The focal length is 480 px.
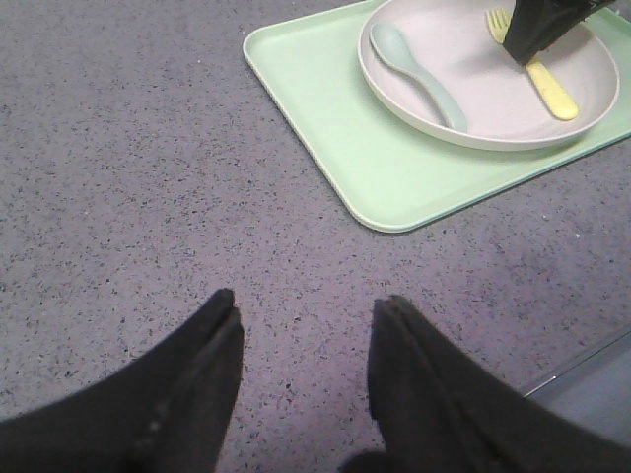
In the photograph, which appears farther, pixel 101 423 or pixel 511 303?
pixel 511 303

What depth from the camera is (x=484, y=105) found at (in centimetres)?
42.7

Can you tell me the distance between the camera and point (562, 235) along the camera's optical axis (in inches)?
13.71

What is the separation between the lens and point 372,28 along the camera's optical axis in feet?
1.52

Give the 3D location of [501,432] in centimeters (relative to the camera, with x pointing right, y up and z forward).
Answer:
(2.6, -3.0, 6.7)

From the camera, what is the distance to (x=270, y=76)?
45.0cm

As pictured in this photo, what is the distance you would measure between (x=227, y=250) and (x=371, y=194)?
0.12 meters

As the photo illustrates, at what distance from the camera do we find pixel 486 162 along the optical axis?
388mm

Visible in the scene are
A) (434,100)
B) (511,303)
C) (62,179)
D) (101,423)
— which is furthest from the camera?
(434,100)

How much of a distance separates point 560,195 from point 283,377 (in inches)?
9.78

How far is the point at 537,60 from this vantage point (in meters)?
0.46

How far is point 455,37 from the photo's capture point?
490mm

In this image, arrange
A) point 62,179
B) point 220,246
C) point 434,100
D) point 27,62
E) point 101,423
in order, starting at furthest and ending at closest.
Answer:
point 27,62
point 434,100
point 62,179
point 220,246
point 101,423

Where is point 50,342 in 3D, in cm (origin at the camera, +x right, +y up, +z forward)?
(-16.0, -7.7, 29.4)

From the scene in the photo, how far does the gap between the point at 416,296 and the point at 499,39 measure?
0.30m

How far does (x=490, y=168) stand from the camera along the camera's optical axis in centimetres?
38.4

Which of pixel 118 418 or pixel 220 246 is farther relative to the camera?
pixel 220 246

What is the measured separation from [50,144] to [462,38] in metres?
0.39

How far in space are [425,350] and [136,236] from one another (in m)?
0.29

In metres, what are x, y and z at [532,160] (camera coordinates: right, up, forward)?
(0.173, 0.044, 0.390)

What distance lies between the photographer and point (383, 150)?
0.39m

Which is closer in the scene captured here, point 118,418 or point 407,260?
point 118,418

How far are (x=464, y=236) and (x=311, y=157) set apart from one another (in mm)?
134
